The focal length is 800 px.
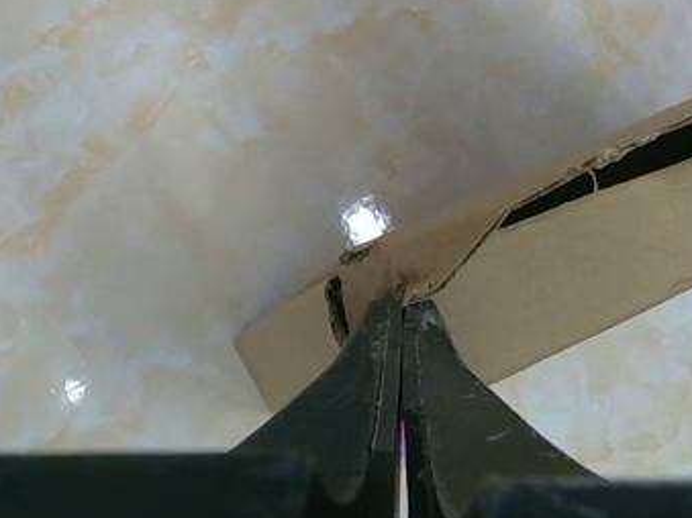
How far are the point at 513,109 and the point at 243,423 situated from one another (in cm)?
16.2

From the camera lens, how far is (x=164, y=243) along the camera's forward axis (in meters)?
0.278

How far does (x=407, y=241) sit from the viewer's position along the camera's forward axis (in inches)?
6.12

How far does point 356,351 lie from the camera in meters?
0.116

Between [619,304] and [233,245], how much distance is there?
0.499ft

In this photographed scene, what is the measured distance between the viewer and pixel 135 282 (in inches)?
10.77

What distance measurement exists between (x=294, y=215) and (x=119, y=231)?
61 mm

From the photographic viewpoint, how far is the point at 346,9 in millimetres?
306

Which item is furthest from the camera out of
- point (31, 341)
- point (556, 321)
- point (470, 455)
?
point (31, 341)

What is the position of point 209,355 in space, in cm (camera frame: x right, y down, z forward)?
(-4.6, 3.3, 27.7)

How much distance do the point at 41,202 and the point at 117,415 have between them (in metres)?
0.074

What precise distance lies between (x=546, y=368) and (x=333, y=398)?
0.229 m

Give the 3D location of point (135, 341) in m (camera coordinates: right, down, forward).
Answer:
(-0.069, 0.027, 0.271)

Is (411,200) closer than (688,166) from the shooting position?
No

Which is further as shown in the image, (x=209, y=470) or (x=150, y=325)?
(x=150, y=325)

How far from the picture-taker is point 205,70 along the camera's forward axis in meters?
0.288

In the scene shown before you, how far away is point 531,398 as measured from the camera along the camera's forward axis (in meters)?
0.307

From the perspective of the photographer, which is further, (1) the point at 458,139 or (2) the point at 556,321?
(1) the point at 458,139

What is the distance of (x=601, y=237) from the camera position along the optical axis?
16.7 cm

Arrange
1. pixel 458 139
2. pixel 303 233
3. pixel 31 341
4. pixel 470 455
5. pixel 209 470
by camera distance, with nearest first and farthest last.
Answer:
pixel 209 470 < pixel 470 455 < pixel 31 341 < pixel 303 233 < pixel 458 139

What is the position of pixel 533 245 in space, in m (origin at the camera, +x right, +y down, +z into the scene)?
(0.039, -0.003, 0.162)

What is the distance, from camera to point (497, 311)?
15.8 cm

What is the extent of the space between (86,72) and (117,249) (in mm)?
63
